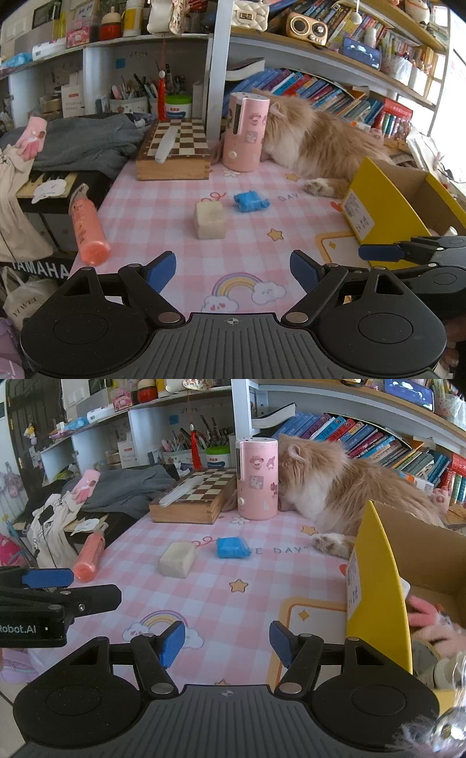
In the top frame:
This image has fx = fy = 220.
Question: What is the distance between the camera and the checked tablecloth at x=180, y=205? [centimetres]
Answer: That's 35.6 cm.

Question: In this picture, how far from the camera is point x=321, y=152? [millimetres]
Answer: About 472 mm.

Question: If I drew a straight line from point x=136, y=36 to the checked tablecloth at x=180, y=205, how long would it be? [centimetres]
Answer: My estimate is 50.2 cm.

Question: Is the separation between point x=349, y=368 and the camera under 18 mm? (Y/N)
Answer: N.

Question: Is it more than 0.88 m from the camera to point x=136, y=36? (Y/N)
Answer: N.

